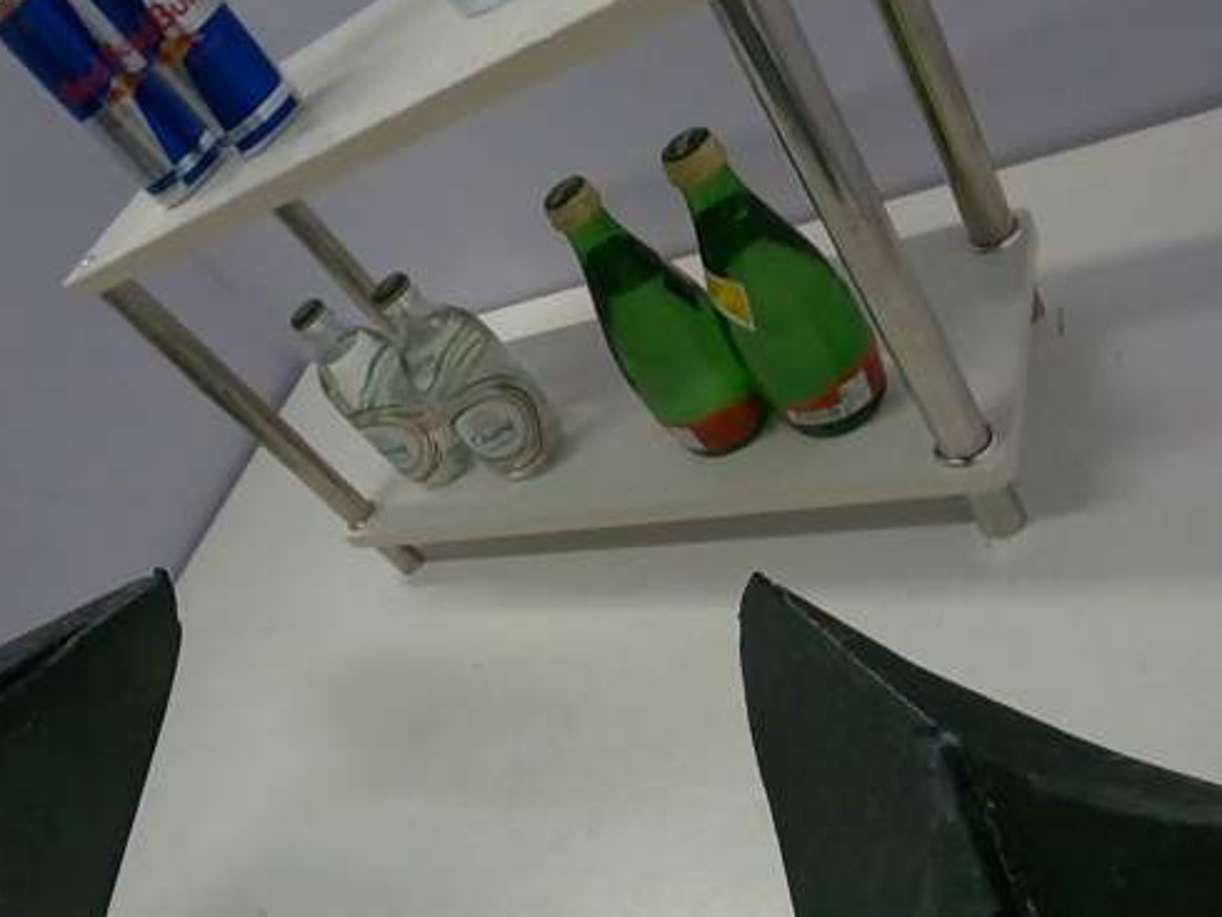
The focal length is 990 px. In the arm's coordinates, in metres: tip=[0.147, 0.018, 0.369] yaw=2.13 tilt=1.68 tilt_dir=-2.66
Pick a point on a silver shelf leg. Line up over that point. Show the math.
Silver shelf leg: at (758, 23)
Where the gripper would land: below the image
Error right in the image: about 0.081 m
Error up in the image: about 0.270 m
Image right, in the arm's axes = (cos(yaw), sin(yaw)) = (cos(2.13), sin(2.13)) = (-0.531, 0.848)
Image up, in the arm's axes = (-sin(yaw), cos(yaw)) = (-0.848, -0.531)
Move = error right * image right + error up * image up = 0.081 * (-0.531, 0.848) + 0.270 * (-0.848, -0.531) = (-0.272, -0.075) m
Goal = tip + move = (0.147, 0.018) + (-0.272, -0.075) = (-0.125, -0.057) m
Distance to move = sqrt((-0.272)^2 + (-0.075)^2) = 0.282 m
Lined up to begin with (within 0.02 m)? 0.282 >= 0.02, so no
